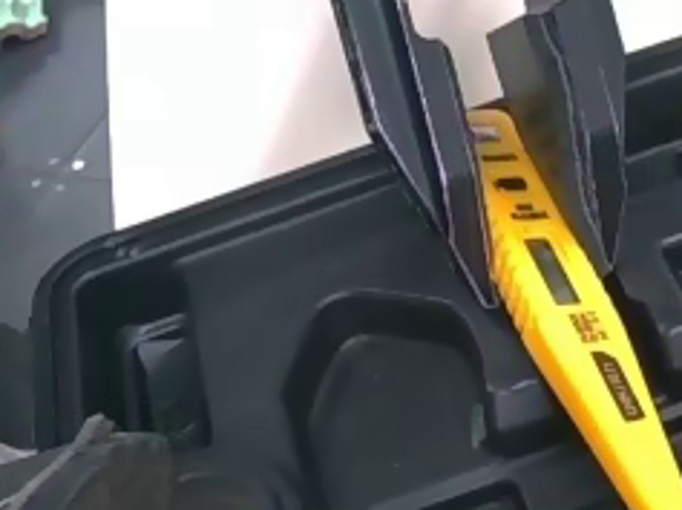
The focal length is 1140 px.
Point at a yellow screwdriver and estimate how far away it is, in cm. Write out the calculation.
Position in the image: (576, 338)
Edges: (568, 414), (640, 378)
Size in the image = √((640 - 568)² + (414 - 378)²) = 80 px
Physical size ≈ 1.5 cm
Distance = focal length · physical size / size in the image = 1140 · 1.5 / 80 = 21.4 cm
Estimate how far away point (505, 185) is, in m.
0.235
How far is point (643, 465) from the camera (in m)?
0.198
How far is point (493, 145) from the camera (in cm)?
24.1
